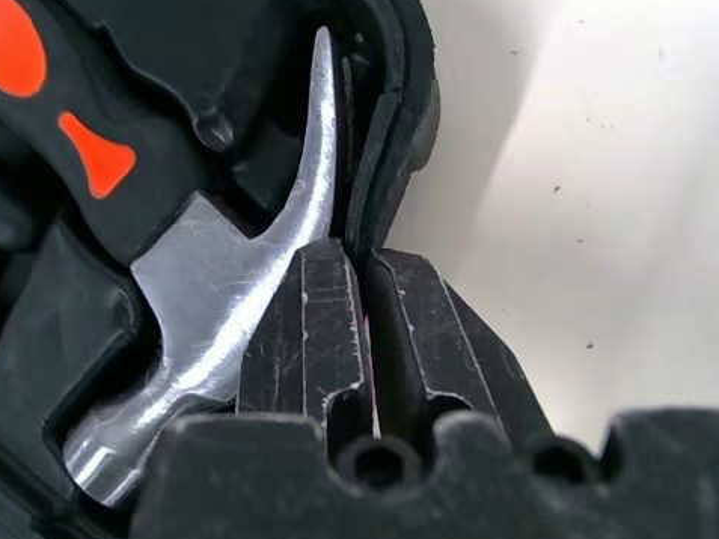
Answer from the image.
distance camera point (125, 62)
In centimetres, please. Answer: 11.6 cm.
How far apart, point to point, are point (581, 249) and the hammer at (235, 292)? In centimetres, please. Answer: roughly 6.6 cm
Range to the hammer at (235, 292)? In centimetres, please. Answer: About 10.9 cm.
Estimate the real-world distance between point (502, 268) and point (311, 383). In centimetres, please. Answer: Around 6.6 cm, point to point.
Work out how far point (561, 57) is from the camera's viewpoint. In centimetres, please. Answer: It's 12.0 cm away.
